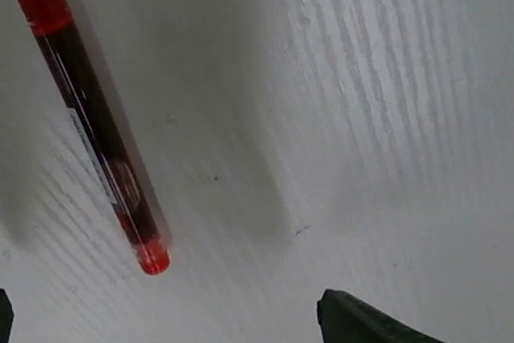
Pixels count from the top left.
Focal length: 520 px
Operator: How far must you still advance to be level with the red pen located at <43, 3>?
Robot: About 2.9 centimetres.
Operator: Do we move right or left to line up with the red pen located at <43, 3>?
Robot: Left, no doubt.
